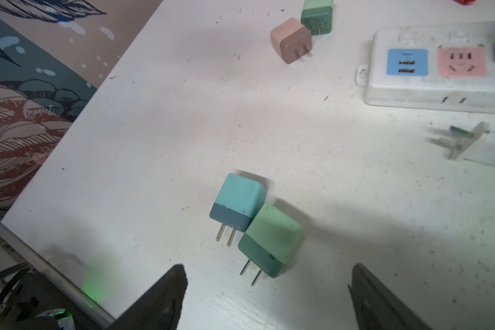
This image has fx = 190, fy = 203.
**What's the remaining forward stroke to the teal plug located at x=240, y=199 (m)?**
0.084 m

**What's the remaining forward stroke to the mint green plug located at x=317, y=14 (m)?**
0.246 m

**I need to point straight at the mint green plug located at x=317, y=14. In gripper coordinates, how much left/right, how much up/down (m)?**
right by 0.068 m, up by 0.142 m

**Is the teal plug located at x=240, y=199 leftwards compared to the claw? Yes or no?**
yes

